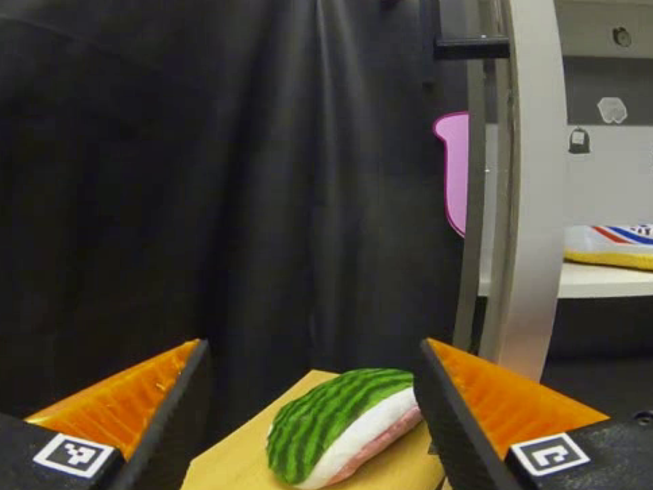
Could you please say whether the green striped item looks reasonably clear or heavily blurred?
Reasonably clear

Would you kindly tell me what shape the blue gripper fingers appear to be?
The gripper fingers are actually orange rather than blue, and they look roughly triangular.

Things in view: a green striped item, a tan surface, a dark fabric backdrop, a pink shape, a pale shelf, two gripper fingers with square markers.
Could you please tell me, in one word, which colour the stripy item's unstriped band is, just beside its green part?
White

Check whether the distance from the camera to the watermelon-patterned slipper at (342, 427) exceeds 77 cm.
No

